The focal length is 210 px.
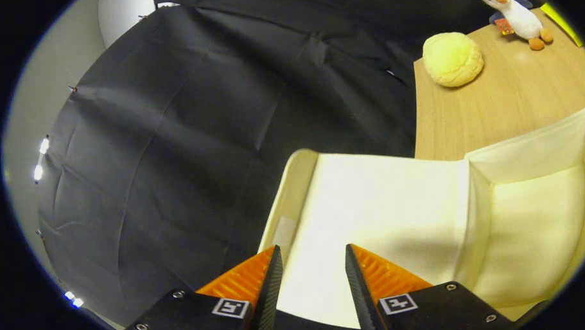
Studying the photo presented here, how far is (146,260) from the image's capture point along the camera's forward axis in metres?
0.555

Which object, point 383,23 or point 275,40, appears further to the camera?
point 275,40

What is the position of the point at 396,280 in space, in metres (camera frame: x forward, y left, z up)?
(0.084, -0.053, -0.070)

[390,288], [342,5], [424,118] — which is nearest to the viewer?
[390,288]

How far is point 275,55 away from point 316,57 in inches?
6.91

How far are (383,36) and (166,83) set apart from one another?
92.4 cm

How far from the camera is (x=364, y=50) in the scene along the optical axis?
0.757 meters

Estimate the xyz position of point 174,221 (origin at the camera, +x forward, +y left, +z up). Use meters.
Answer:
(0.623, 0.411, -0.222)

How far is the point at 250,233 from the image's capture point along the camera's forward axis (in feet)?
2.258

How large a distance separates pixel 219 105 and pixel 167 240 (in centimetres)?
59.3

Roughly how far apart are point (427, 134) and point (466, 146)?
0.134 metres

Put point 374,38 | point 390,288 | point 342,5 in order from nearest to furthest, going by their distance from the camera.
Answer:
1. point 390,288
2. point 342,5
3. point 374,38

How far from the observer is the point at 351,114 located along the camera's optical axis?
2.884 feet

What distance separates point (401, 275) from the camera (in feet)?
0.287

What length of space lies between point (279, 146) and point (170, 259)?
62.8 centimetres

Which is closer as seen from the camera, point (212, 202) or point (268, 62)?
point (212, 202)

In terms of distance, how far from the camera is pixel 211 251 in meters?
0.638

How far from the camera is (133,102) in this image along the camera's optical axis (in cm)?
63.0

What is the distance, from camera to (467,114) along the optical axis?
343mm

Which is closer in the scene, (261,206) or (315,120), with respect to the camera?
(261,206)

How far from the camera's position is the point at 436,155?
1.362ft

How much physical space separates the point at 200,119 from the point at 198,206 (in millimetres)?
353

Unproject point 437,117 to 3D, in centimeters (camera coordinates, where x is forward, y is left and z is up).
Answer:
(43.6, -37.0, 14.0)
